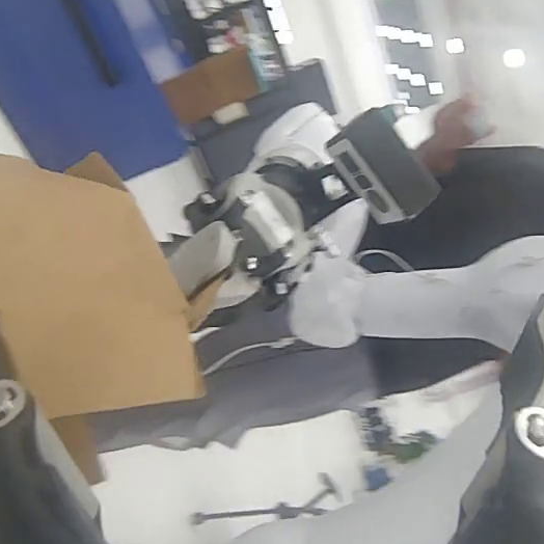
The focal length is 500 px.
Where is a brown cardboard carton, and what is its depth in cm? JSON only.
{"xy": [219, 80], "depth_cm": 86.7}
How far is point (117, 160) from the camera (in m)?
0.764
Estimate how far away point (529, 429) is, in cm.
8.1
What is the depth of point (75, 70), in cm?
69.0
